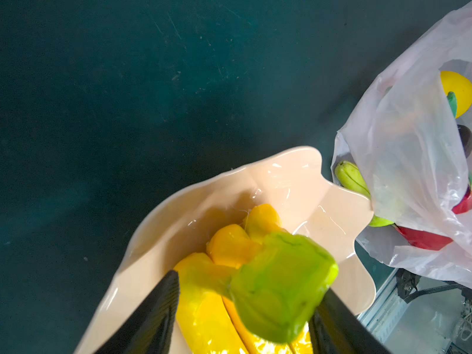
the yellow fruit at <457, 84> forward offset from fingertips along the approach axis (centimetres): 21.3
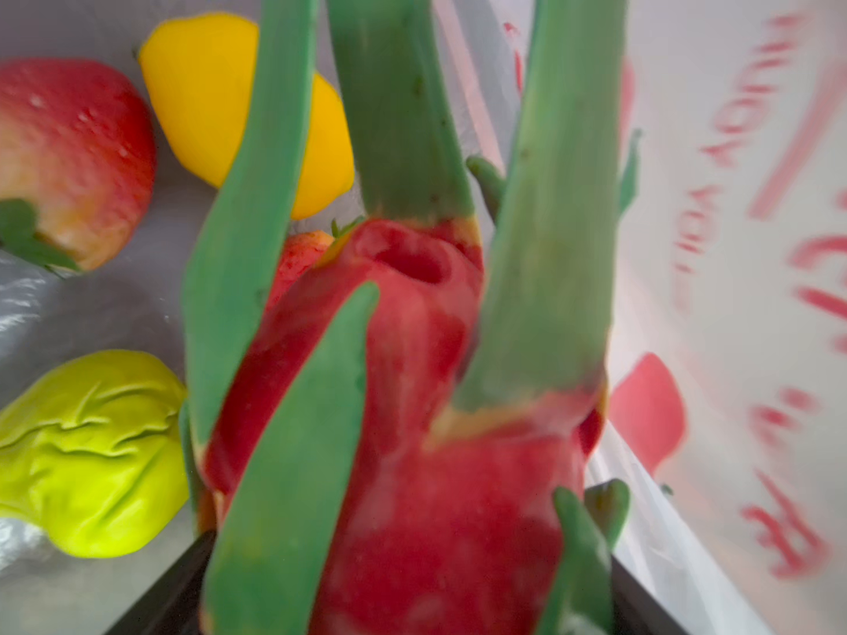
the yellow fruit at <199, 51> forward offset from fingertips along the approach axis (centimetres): 10.2
